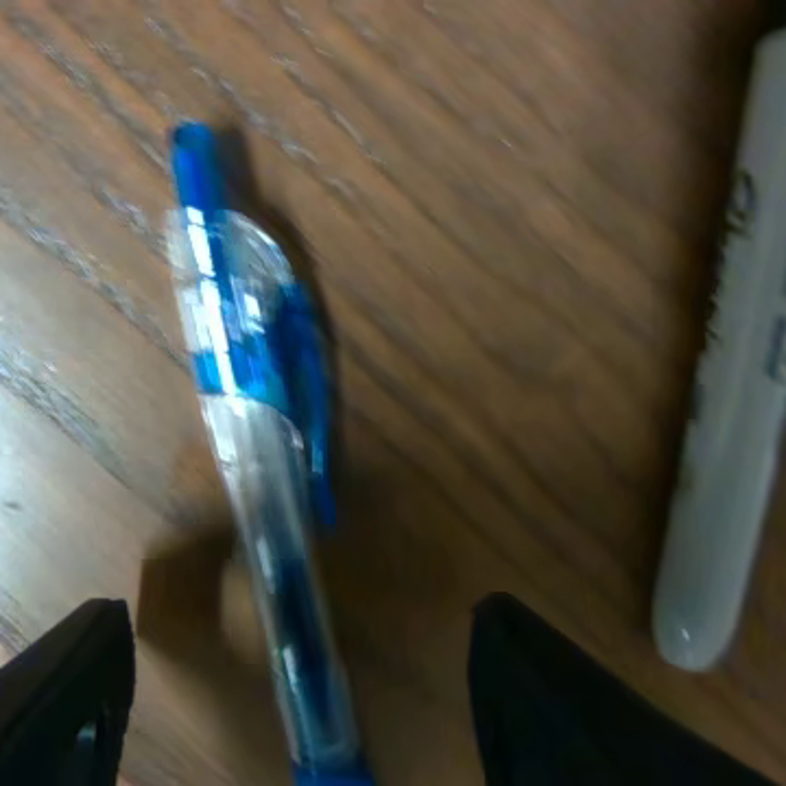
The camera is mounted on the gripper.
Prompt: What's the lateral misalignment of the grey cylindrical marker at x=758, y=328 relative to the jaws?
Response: 2.4in right

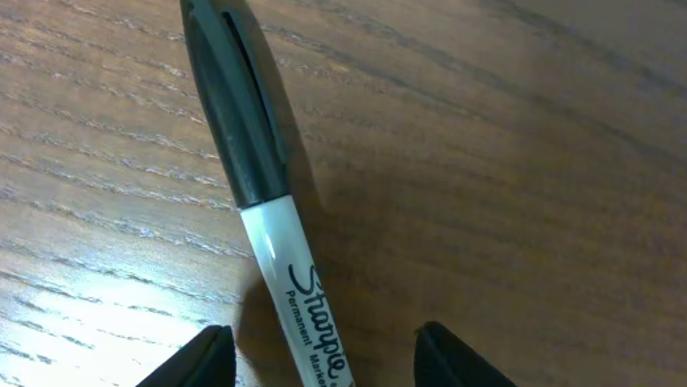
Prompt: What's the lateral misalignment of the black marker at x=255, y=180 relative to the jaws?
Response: 0.6in left

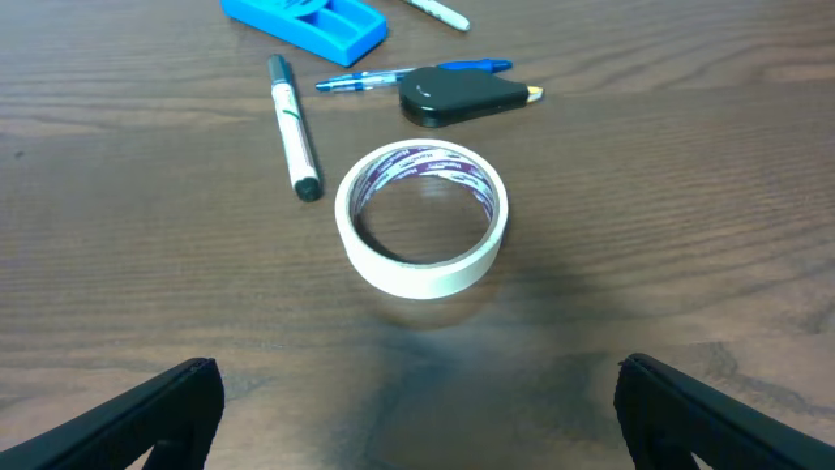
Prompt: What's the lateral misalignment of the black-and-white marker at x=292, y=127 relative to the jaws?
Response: 3.1in left

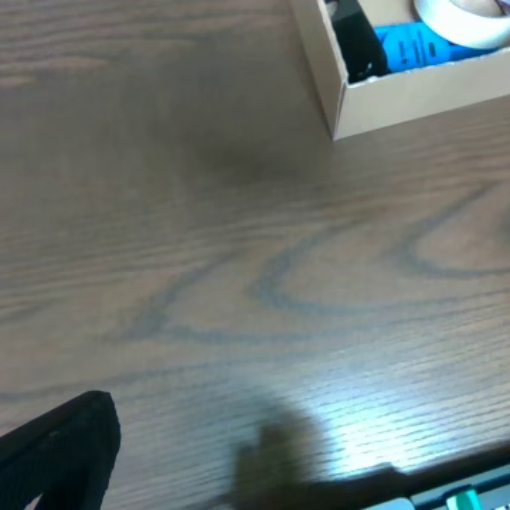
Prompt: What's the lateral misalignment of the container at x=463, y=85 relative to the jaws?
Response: 3.9in right

